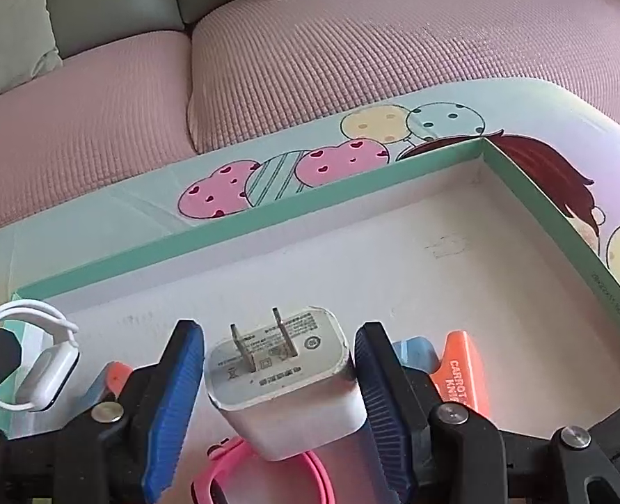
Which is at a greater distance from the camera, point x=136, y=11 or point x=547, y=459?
point x=136, y=11

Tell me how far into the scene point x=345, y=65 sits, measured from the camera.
406 millimeters

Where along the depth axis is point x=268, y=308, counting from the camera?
213 millimeters

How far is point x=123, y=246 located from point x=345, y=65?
283 millimeters

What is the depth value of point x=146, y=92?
489 millimeters

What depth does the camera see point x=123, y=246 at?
268 millimeters

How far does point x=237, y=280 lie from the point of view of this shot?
228 millimeters

